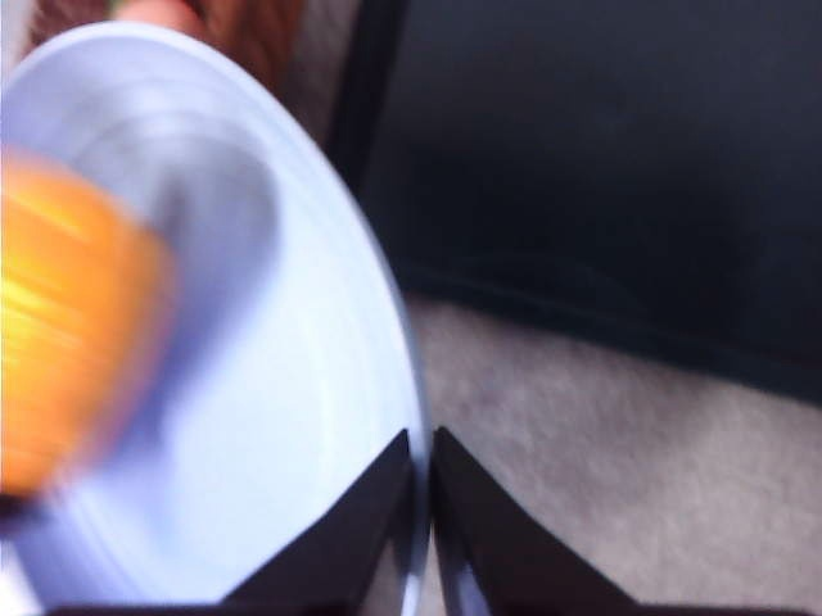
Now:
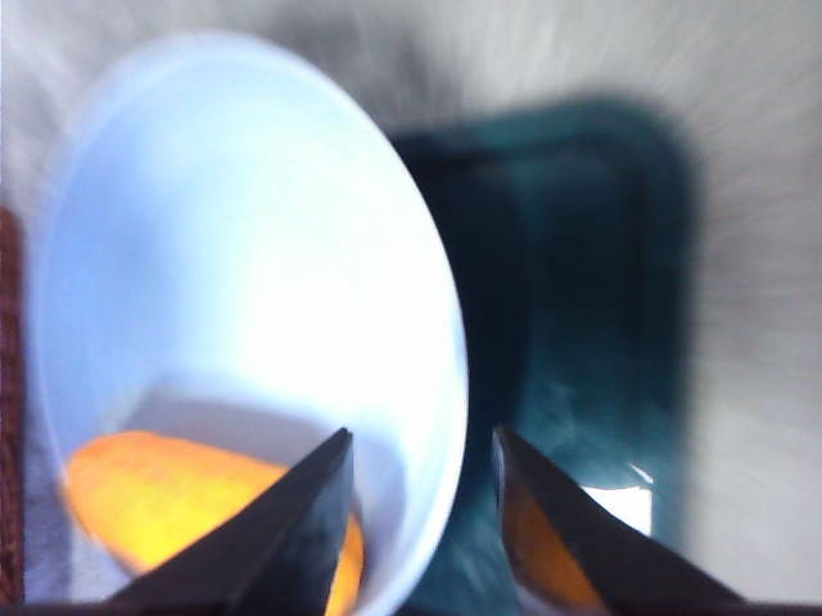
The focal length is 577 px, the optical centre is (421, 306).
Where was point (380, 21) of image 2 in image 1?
out of view
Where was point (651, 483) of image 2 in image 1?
out of view
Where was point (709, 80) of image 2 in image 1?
out of view
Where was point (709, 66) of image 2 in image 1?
out of view
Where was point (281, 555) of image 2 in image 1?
on the gripper
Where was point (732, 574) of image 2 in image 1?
out of view
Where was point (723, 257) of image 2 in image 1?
out of view
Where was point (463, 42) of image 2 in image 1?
out of view
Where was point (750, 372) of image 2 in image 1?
out of view
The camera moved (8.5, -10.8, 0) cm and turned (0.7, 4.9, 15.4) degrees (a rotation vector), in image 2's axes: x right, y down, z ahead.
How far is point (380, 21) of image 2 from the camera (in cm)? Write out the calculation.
Match in image 1: out of view, so can't triangulate
Depth ≈ 19.3 cm
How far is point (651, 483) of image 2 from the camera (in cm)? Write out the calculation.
Match in image 1: out of view, so can't triangulate
Depth ≈ 15.5 cm
